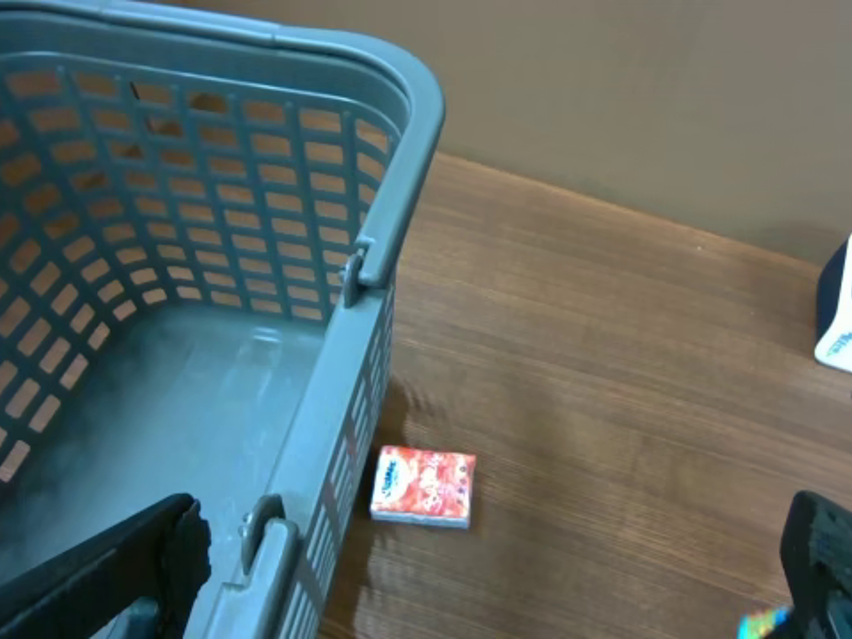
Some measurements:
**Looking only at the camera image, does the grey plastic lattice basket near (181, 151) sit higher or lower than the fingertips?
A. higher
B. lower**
A. higher

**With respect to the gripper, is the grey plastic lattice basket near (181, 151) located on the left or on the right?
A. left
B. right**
A. left

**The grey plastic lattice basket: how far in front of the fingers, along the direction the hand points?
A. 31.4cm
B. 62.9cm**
A. 31.4cm

